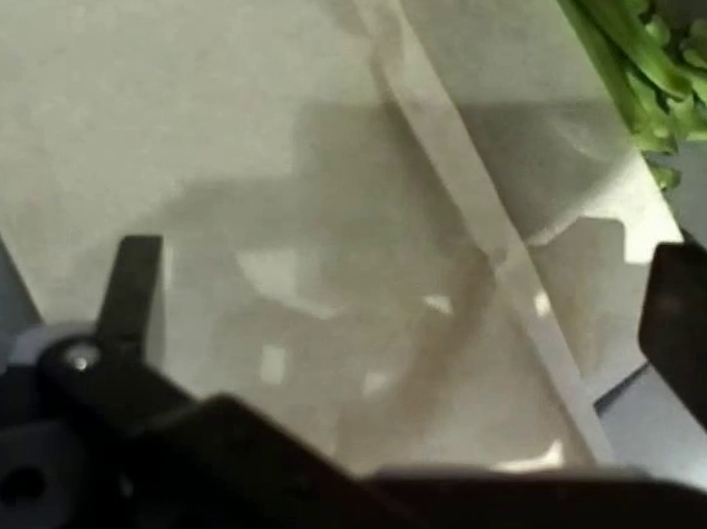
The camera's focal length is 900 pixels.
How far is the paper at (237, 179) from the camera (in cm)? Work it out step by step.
True size ≈ 9.5 cm
Endpoints: (27, 284), (436, 80)
Size in the image = √((436 - 27)² + (284 - 80)²) = 457 px
Depth = focal length × true size / size in the image = 900 × 9.5 / 457 = 18.7 cm
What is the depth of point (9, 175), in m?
0.191
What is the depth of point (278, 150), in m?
0.188
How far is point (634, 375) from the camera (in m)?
0.199
